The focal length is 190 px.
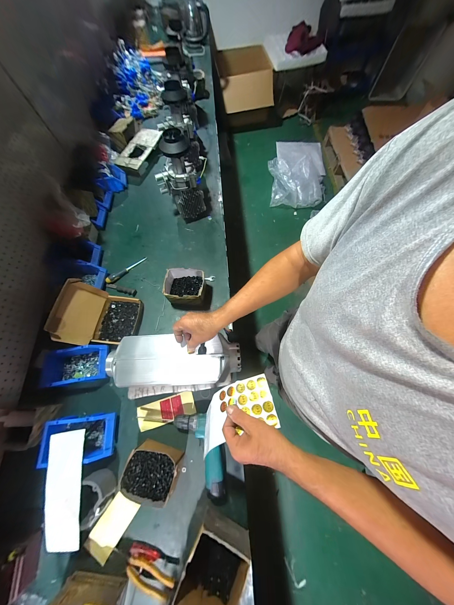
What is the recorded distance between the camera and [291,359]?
1.211 feet

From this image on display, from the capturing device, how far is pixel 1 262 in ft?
2.150

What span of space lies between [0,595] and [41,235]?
1021mm

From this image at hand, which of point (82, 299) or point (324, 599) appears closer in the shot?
point (82, 299)

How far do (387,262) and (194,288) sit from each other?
64.9 cm

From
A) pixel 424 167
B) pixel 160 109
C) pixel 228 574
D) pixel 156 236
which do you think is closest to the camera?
pixel 424 167

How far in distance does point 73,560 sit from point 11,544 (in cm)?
16.4

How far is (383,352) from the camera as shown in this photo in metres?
0.186

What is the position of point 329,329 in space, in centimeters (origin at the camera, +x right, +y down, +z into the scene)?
(13.1, 3.4, 24.7)

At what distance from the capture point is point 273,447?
0.323 metres

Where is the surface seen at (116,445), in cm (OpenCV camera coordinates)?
(-35.3, 45.6, 62.0)

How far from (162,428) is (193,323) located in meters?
0.412

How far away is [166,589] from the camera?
0.483 metres

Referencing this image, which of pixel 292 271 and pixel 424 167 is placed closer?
pixel 424 167

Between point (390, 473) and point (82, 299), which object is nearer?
point (390, 473)

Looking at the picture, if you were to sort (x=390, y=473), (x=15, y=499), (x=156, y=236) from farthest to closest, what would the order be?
(x=156, y=236) → (x=15, y=499) → (x=390, y=473)

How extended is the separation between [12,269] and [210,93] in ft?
5.547

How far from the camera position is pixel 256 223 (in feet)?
6.053

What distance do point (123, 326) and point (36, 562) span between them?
2.125ft

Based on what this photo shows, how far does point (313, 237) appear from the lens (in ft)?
1.113

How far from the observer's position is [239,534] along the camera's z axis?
1.660ft

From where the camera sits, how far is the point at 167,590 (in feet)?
1.586

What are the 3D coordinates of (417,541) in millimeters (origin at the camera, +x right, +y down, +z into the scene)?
(228, 285, 232)
